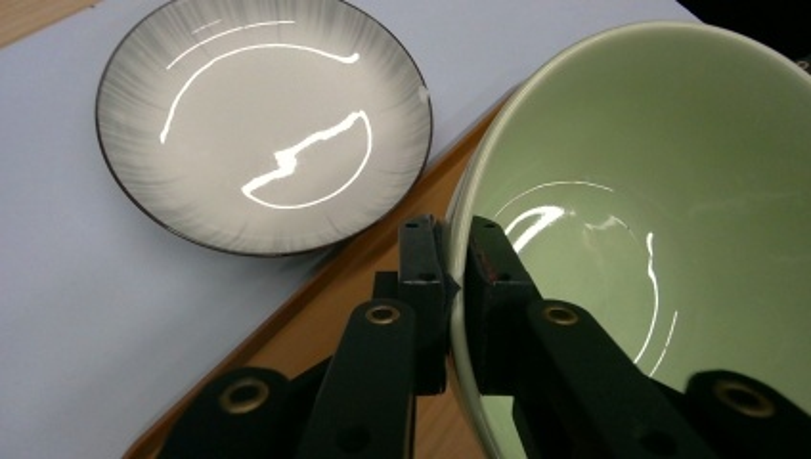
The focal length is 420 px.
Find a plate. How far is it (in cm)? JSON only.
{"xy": [259, 123], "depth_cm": 25.7}
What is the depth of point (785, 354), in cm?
13.2
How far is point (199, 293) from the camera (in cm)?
22.4
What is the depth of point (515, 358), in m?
0.08
